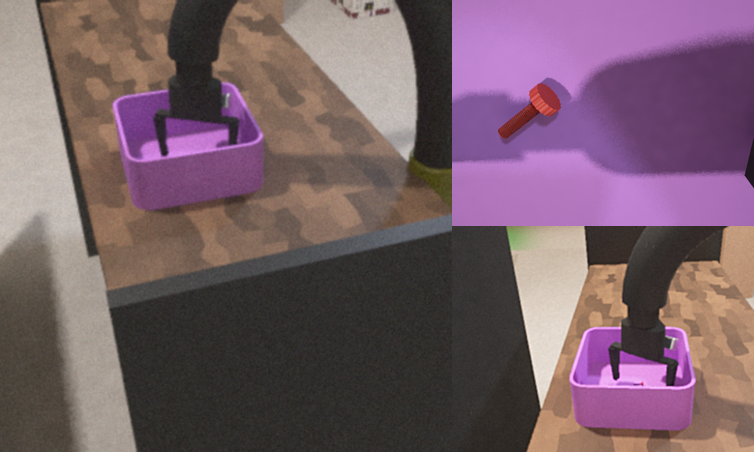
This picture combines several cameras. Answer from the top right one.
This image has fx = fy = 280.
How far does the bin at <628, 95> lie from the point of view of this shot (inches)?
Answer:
3.3 in
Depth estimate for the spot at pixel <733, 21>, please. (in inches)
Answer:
2.9 in
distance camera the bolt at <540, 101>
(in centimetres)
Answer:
7.6 cm
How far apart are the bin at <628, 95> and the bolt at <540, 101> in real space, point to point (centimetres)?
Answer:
2.7 cm
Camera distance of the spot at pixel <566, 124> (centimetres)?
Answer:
9.0 cm
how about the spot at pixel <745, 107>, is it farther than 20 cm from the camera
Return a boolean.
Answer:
false
